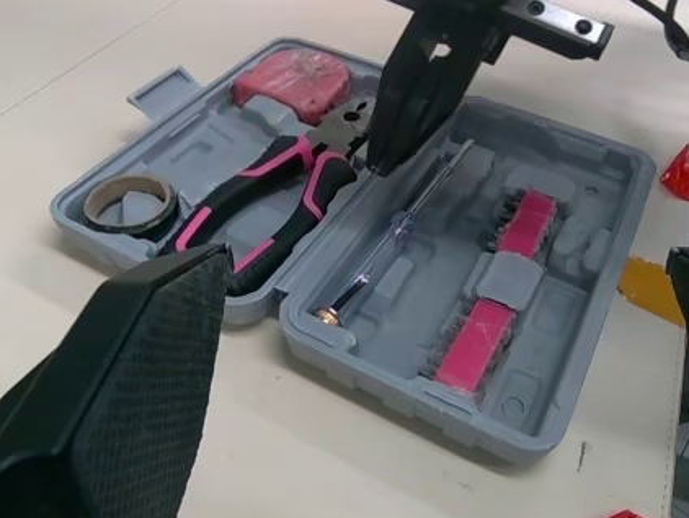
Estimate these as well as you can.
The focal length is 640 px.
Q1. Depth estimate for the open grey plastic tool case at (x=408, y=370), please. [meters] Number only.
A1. 0.262

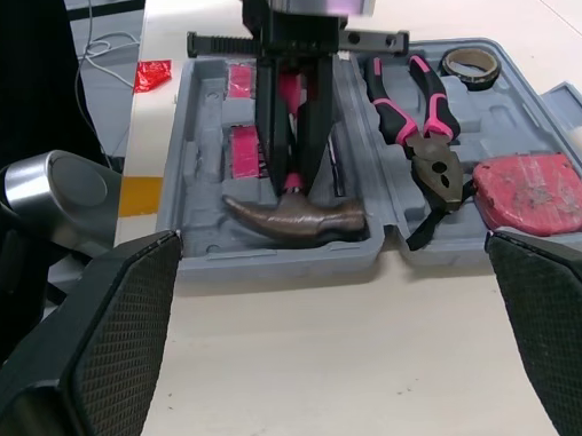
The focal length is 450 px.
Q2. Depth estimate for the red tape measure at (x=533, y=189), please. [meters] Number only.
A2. 0.242

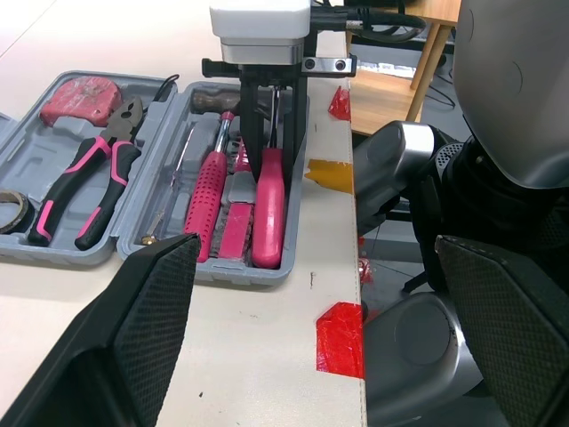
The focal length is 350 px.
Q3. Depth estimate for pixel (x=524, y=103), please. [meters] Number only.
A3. 0.202

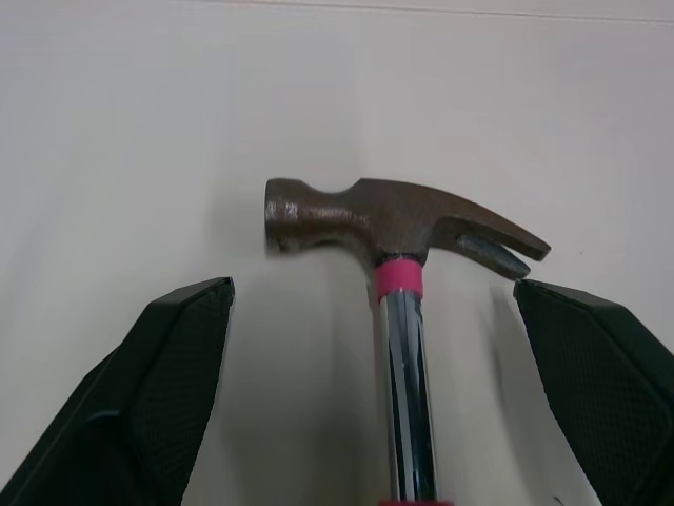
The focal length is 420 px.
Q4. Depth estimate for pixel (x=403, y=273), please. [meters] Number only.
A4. 0.099

